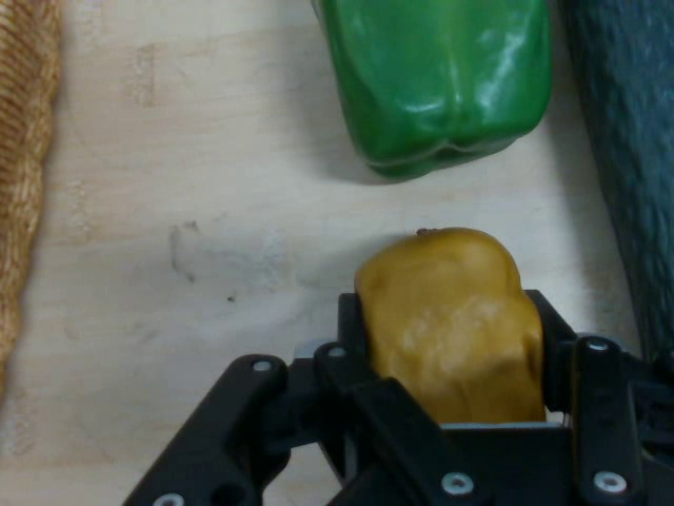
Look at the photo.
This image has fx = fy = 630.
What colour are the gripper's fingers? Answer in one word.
Black
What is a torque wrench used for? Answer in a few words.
Tightening bolts to a set torque
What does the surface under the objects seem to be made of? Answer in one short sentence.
It seems to be made of pale wood.
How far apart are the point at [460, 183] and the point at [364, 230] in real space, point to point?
The point at [460, 183] and the point at [364, 230] sit about 37 millimetres from each other.
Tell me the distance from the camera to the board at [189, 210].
The z-distance from the camera to the board at [189, 210] is 230 millimetres.
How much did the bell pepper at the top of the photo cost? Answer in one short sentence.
I can't tell its price from the photo.
